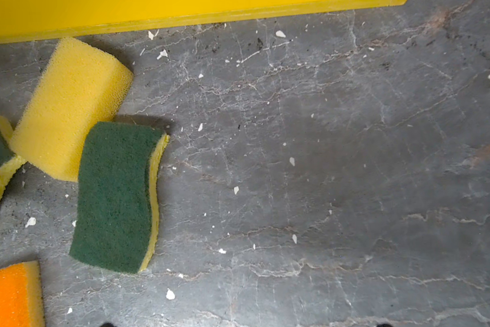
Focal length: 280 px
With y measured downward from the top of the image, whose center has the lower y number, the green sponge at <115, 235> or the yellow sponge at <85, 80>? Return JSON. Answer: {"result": "the yellow sponge"}
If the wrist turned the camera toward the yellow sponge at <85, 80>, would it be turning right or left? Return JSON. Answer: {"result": "left"}
